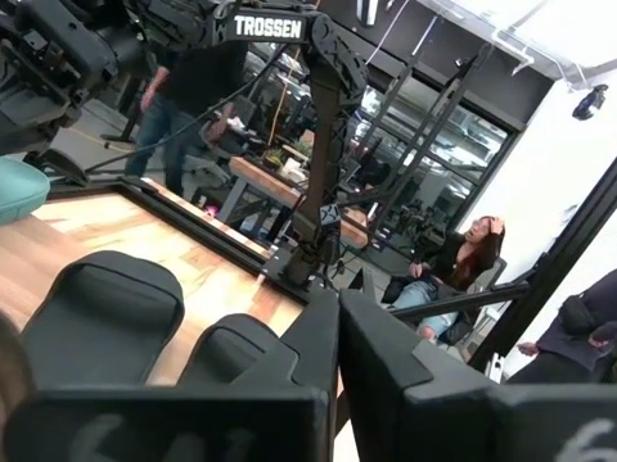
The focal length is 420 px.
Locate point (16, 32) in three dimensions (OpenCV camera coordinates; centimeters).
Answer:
(-22.8, -15.5, 31.9)

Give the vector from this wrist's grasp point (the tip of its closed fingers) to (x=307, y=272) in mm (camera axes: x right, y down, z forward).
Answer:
(-10, 56, 648)

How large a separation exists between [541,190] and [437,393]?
467.5 cm

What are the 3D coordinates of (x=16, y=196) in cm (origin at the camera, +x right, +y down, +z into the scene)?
(-28.2, -3.3, 39.4)

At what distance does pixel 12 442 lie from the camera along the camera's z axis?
3.4cm

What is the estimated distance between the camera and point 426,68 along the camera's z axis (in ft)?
14.658

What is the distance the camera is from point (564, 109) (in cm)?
409.7

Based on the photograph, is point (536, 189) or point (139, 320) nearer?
point (139, 320)

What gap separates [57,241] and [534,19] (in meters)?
4.543

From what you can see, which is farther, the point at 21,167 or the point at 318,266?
the point at 318,266

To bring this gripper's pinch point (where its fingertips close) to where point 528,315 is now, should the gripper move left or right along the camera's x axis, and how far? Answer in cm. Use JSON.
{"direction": "right", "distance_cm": 37.3}

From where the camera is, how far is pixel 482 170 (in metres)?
4.454

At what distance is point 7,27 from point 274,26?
0.906 ft

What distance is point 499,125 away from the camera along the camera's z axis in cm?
441.9

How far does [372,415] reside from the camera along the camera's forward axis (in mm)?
75

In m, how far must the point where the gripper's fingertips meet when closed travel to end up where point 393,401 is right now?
0.047

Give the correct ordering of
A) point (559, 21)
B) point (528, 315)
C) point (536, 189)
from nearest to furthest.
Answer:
point (528, 315) < point (559, 21) < point (536, 189)

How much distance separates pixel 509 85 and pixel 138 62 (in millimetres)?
4782

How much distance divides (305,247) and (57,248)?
0.421 m

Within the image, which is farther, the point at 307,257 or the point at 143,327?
the point at 307,257

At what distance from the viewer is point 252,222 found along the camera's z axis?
9.651ft

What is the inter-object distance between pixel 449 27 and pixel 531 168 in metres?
1.704

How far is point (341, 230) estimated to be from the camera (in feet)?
2.386

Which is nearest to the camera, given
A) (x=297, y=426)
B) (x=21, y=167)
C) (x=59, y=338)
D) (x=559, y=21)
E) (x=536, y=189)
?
(x=297, y=426)

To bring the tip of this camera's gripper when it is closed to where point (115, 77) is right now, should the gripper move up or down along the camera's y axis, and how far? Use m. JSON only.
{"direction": "up", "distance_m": 0.151}

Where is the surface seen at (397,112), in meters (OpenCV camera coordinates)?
(0.909, -1.209, 4.257)

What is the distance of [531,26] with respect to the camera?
3.907 m
